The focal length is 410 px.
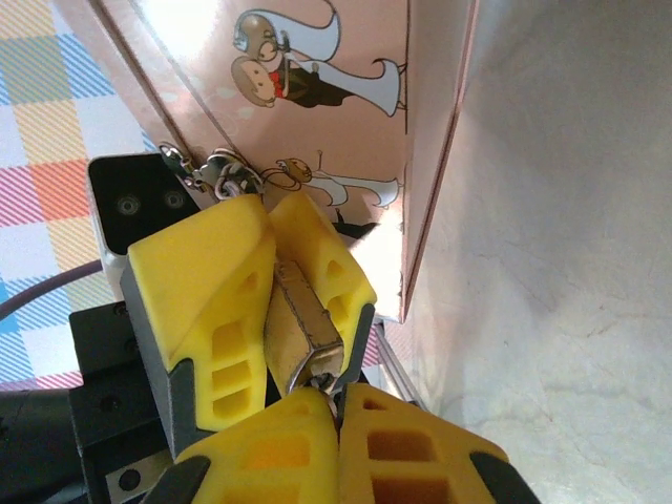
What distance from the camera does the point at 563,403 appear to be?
225 mm

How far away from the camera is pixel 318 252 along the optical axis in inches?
3.72

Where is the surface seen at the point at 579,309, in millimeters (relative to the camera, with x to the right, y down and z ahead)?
(122, 27, 201)

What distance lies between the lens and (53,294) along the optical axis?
26.35 inches

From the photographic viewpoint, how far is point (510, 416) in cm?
28.7

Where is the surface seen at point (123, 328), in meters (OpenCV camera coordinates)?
(-0.071, 0.025, 0.140)

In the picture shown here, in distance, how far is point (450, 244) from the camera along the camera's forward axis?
351mm

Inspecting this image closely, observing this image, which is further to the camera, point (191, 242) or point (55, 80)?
point (55, 80)

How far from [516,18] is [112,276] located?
234 millimetres

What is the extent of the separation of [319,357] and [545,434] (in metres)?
0.226

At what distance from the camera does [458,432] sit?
0.225 ft

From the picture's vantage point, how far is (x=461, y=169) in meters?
0.309

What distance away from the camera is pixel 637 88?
0.152 meters

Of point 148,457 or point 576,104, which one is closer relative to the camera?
point 148,457

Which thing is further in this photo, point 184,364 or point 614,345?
point 614,345

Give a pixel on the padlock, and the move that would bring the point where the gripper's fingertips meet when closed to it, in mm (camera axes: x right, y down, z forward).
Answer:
(297,315), offset (-9, -22, -5)

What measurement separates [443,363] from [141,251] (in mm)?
373

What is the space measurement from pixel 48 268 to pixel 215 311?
0.724 m

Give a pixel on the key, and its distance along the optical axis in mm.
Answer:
(324, 375), 91 mm
